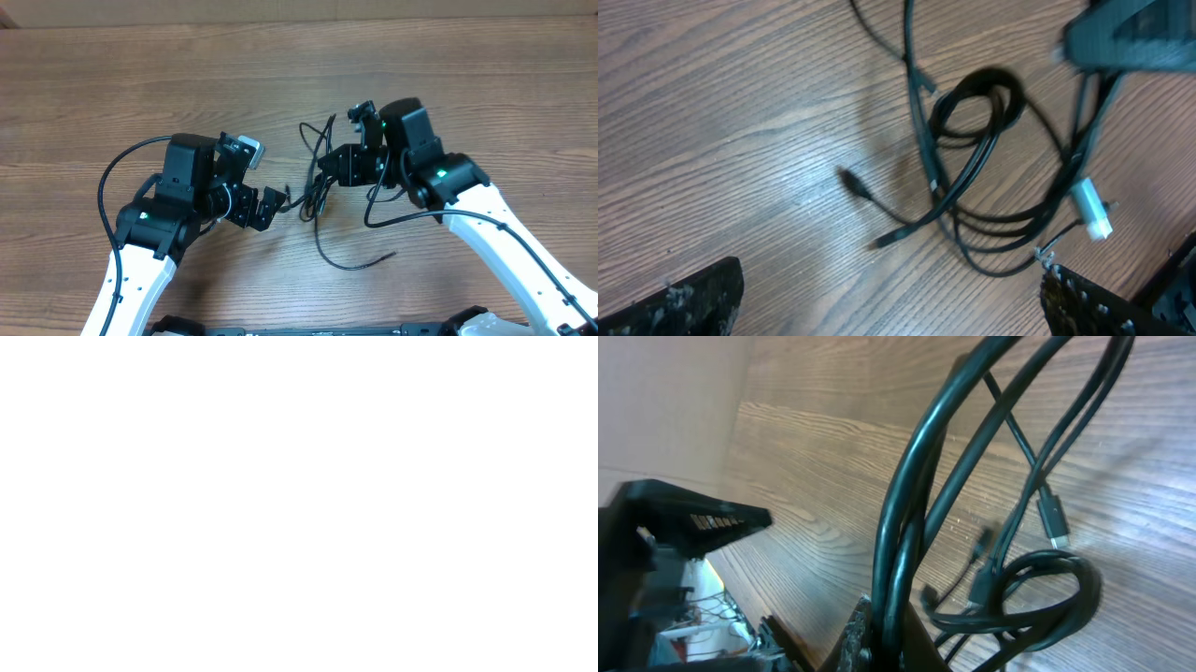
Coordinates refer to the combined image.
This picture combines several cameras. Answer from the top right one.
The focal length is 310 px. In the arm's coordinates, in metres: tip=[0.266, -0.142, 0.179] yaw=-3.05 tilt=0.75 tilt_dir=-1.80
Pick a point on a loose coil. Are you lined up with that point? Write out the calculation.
Loose coil: pixel (972, 121)
Spot straight below the gripper: (836, 254)
Error right in the image ≈ 0.143 m
Error up in the image ≈ 0.145 m
Image right, in the arm's axes = (cos(yaw), sin(yaw)) = (cos(-3.05), sin(-3.05)) = (-0.996, -0.091)
Image up, in the arm's axes = (-sin(yaw), cos(yaw)) = (0.091, -0.996)
Move = error right × image right + error up × image up = 0.143 × (-0.996, -0.091) + 0.145 × (0.091, -0.996) = (-0.129, -0.157) m
Goal = tip + move = (0.266, -0.142) + (-0.129, -0.157) = (0.137, -0.299) m
Distance to move = √((-0.129)² + (-0.157)²) = 0.203 m
Lined up (within 0.02 m)? 0.203 ≥ 0.02, so no
